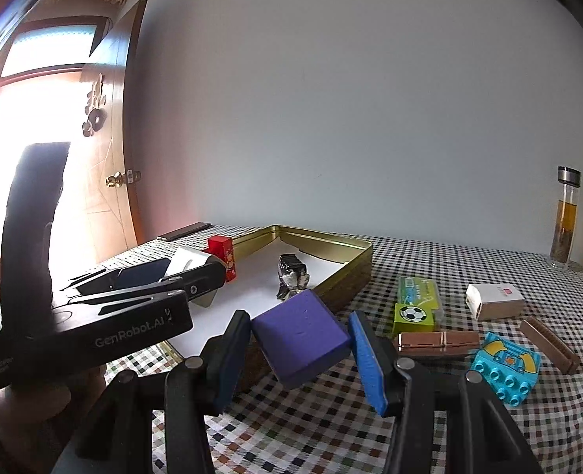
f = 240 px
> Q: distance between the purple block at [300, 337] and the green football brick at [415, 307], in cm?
In the real scene, the purple block at [300, 337] and the green football brick at [415, 307] are separated by 14.9 centimeters, point to point.
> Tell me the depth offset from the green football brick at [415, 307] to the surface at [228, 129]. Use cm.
The distance from the camera to the surface at [228, 129] minus the distance to the green football brick at [415, 307] comes out to 43.5 centimeters.
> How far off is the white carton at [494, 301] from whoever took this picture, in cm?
The range from the camera to the white carton at [494, 301] is 19.3 centimeters.
